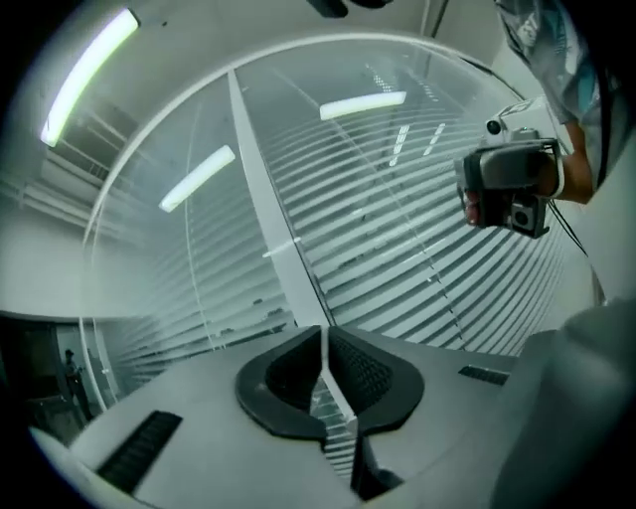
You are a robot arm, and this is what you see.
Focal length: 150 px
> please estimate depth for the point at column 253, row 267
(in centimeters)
20.2 cm.
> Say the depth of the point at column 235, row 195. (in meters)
0.240 m.
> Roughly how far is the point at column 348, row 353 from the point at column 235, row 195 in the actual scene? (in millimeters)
287 mm.
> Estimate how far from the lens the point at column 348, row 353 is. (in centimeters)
8.6 cm.
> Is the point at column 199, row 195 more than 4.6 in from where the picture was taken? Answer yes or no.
Yes.
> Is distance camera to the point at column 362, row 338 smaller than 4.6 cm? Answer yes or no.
No.
